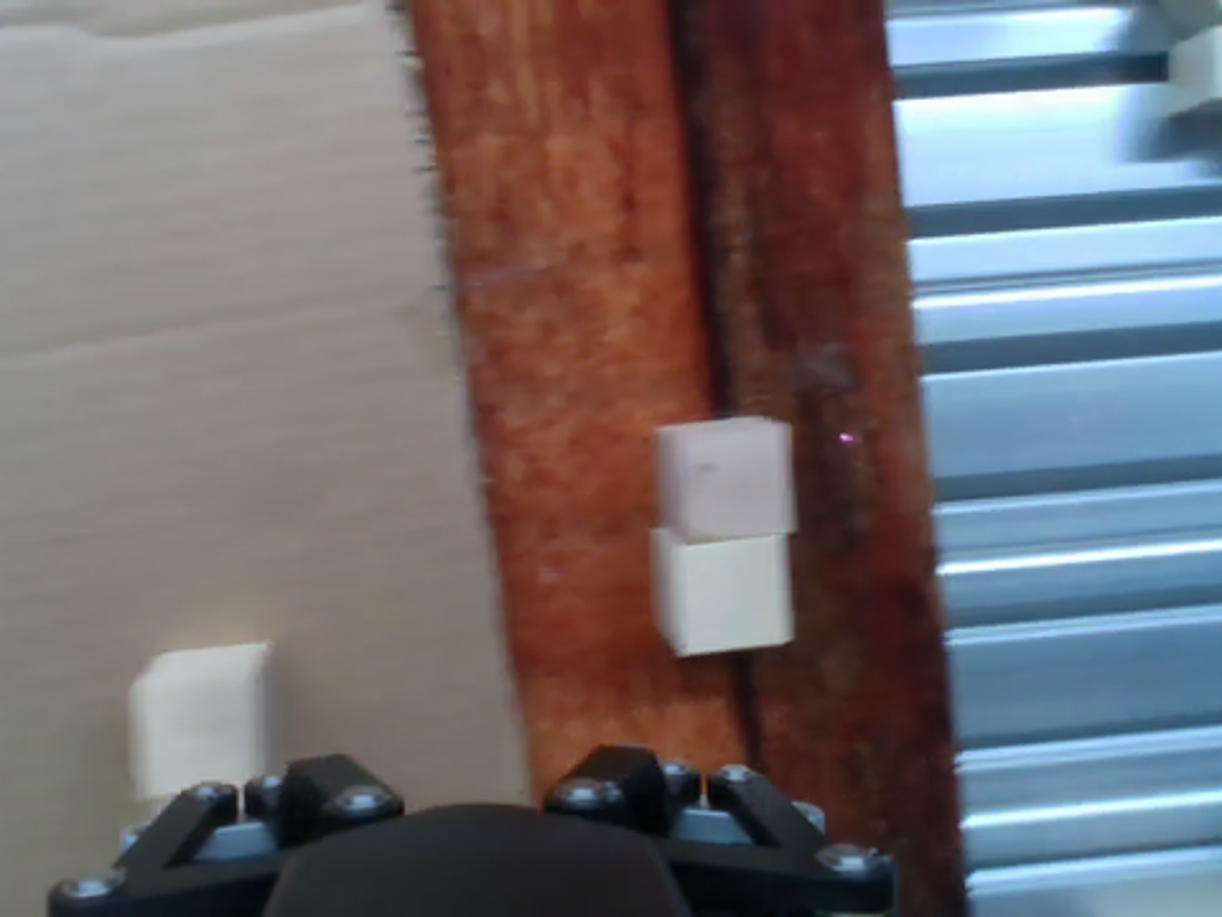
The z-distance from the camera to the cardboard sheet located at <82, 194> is 10.7 inches.
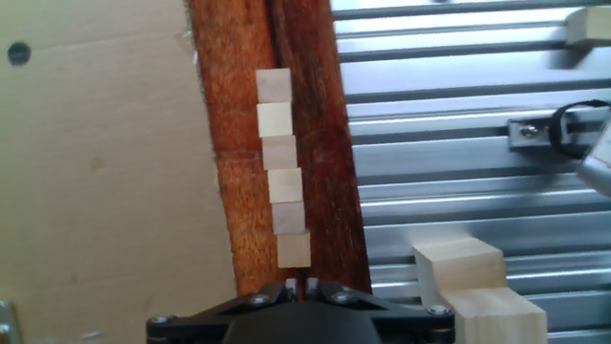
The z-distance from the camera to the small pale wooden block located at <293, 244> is 15.1 inches.
